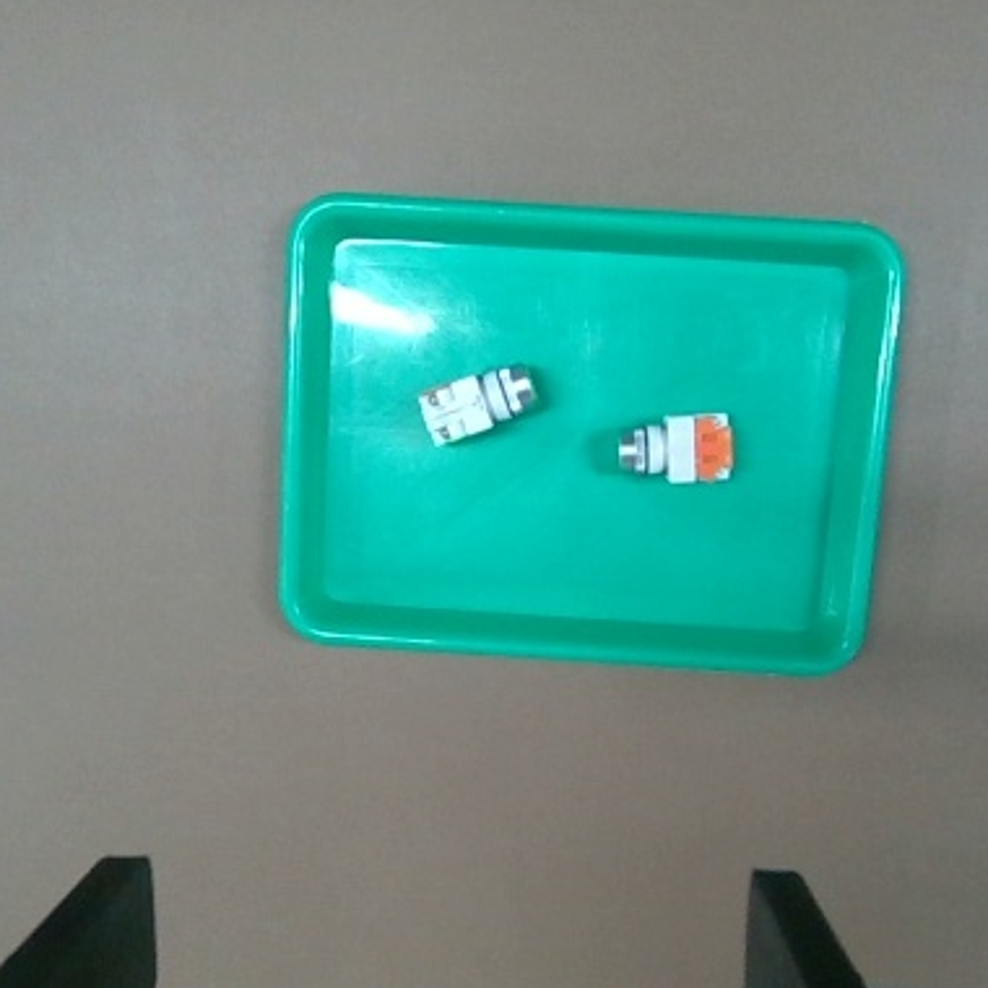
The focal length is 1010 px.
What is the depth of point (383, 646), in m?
0.59
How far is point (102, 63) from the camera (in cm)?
55.8
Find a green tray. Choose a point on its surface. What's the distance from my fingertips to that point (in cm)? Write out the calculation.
Where the fingertips would meet: pixel (452, 927), depth ≈ 16.4 cm
Green tray: pixel (510, 542), depth ≈ 59.7 cm
Ahead = object depth - fingertip depth = 59.7 - 16.4 = 43.3 cm
Right of the fingertips ≈ 0.8 cm
Down from the fingertips ≈ -6.5 cm
Straight-line distance = sqrt(ahead^2 + right^2 + down^2) = sqrt(43.3^2 + 0.8^2 + (-6.5)^2) = 43.8 cm
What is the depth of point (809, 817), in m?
0.62
